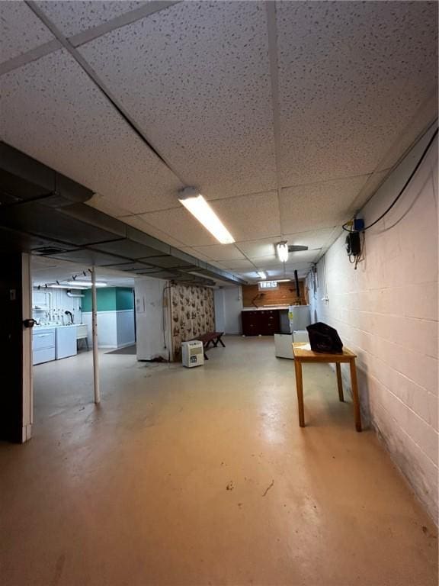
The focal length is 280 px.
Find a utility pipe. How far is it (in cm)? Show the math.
Location: (94, 337)
Edge pixels: (93, 267), (96, 403)
Span in pixels = √((96 − 93)² + (403 − 267)²) = 136 px
Physical span ≈ 194.2 cm
Distance from the camera = focal length × physical span ÷ span in pixels = 280 × 194.2 ÷ 136 = 399.8 cm
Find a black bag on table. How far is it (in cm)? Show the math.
Location: (324, 339)
Edge pixels: (307, 326), (342, 352)
Span in pixels = √((342 − 307)² + (352 − 326)²) = 44 px
Physical span ≈ 49.4 cm
Distance from the camera = focal length × physical span ÷ span in pixels = 280 × 49.4 ÷ 44 = 314.4 cm
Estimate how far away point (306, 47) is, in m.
1.36
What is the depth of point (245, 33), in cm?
130.6
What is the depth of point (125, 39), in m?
1.31
